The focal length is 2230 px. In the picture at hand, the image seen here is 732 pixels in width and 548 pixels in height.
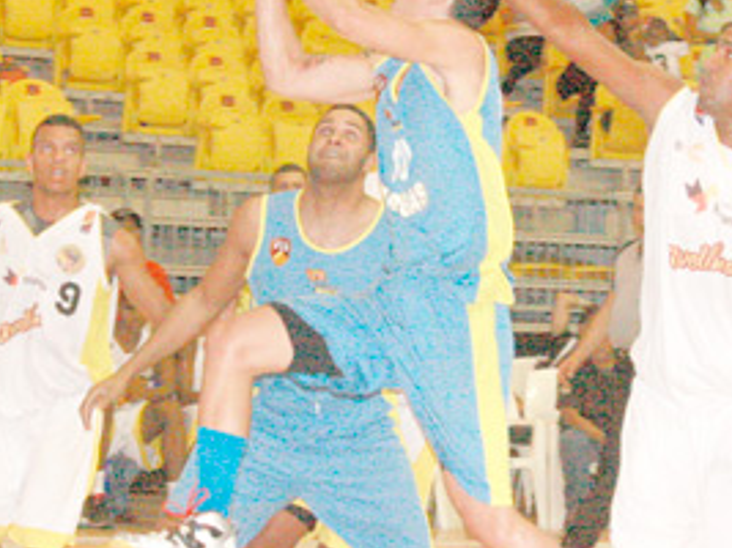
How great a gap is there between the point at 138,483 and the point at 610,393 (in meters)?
4.37

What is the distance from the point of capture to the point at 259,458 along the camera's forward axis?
19.8ft

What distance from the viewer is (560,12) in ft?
16.9

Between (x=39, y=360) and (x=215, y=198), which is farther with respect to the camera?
(x=215, y=198)

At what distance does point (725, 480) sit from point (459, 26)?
1396 mm

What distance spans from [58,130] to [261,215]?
2.62 feet

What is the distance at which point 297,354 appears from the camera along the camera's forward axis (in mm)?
5605

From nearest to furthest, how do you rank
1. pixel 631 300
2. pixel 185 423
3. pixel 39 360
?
1. pixel 39 360
2. pixel 631 300
3. pixel 185 423

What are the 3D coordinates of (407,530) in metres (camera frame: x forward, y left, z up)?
(6.06, -0.11, -0.69)

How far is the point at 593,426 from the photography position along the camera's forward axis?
39.3ft

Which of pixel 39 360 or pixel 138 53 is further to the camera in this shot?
pixel 138 53

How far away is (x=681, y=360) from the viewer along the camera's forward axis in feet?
16.8

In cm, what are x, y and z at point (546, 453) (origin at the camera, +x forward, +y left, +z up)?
(1341, -108, -107)

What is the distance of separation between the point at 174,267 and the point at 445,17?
349 inches

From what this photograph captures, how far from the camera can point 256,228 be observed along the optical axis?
6.39 m

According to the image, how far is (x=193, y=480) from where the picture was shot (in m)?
5.57

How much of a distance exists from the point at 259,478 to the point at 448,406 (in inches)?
25.0

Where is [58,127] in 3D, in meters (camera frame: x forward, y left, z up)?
(6.81, 0.94, 0.45)

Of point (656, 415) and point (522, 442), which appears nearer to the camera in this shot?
point (656, 415)

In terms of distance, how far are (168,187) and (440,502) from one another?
3159mm

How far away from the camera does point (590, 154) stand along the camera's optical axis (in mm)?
16620

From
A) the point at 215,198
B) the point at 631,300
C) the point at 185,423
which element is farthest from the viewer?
the point at 215,198

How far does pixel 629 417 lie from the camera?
5269 millimetres
